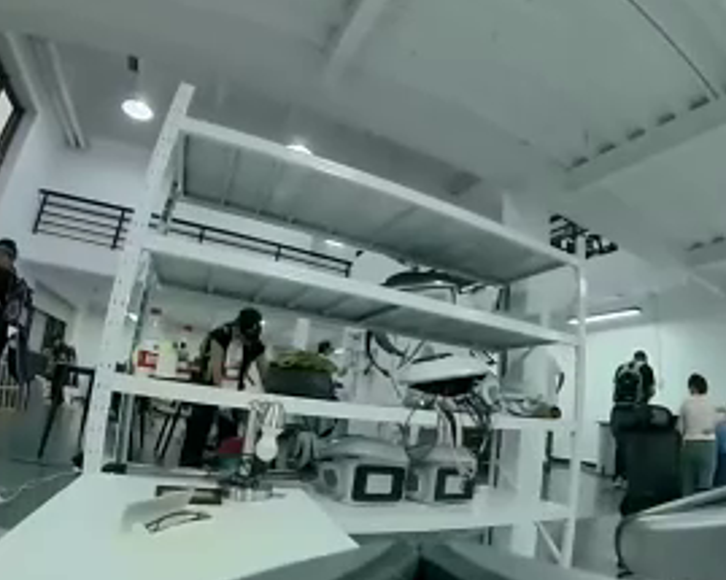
Please verify whether the lens is less than 4 metres from point 384,357.
a) Yes
b) No
-> a) Yes
Is point 322,190 nearer the camera than point 279,12, or is it the reverse?
a) point 279,12
b) point 322,190
-> b) point 322,190
how far is point 581,559 from point 287,179 in real life
a) 3.0 metres
b) 1.1 metres
c) 1.8 metres
-> a) 3.0 metres
